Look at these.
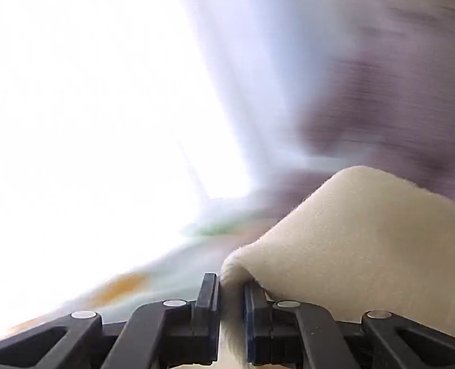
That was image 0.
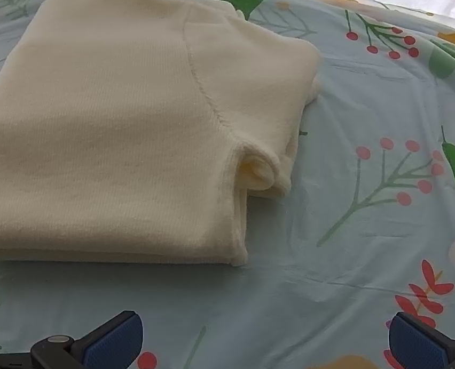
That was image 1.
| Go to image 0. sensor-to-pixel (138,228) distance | 505 millimetres |
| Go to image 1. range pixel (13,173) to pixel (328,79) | 261 millimetres |
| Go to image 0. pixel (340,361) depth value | 69 millimetres |
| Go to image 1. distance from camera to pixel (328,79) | 334 millimetres |
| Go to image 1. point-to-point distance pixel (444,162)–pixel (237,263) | 188 millimetres |
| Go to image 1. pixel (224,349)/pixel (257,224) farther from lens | Pixel (257,224) |
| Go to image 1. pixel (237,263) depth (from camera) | 228 millimetres |
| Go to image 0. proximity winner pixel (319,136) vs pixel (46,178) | Pixel (46,178) |
